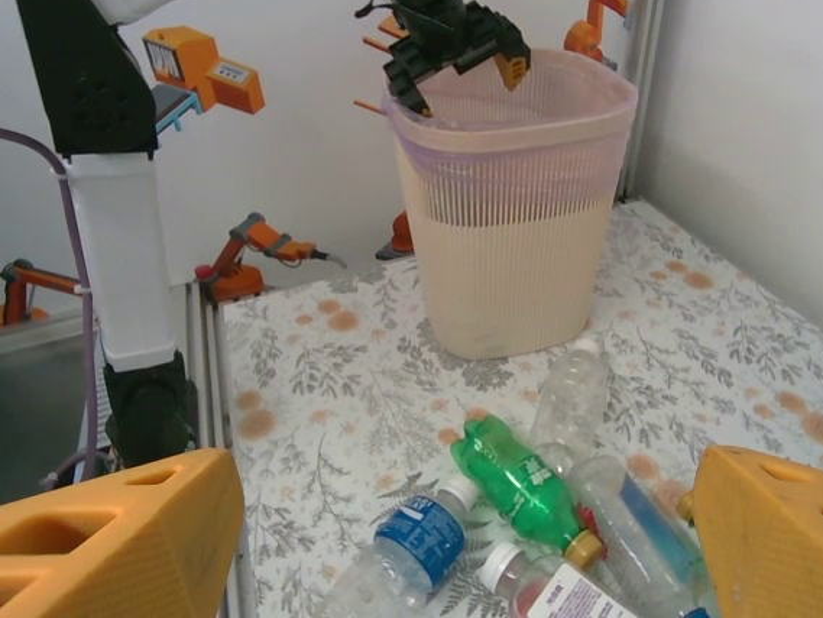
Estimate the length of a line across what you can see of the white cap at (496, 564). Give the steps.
Actual size ~ 3.8 cm
Opposite edges: (483, 584), (511, 544)
Size in pixels = sqrt((511 - 483)**2 + (584 - 544)**2) = 49 px
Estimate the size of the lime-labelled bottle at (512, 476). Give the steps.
Actual size ~ 16.1 cm
Opposite edges: (465, 424), (591, 562)
Size in pixels = sqrt((591 - 465)**2 + (562 - 424)**2) = 187 px
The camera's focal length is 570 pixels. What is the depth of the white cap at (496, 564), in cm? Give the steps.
Depth = focal length * actual size / size in pixels = 570 * 3.8 / 49 = 44.2 cm
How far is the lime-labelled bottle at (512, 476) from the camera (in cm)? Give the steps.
Depth = focal length * actual size / size in pixels = 570 * 16.1 / 187 = 49.1 cm
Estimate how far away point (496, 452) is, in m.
0.518
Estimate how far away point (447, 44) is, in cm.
50.2
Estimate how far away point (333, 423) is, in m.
0.620
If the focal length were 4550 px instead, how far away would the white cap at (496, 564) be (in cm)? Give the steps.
Depth = focal length * actual size / size in pixels = 4550 * 3.8 / 49 = 352.9 cm
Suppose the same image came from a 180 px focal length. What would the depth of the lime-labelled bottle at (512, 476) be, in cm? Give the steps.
Depth = focal length * actual size / size in pixels = 180 * 16.1 / 187 = 15.5 cm
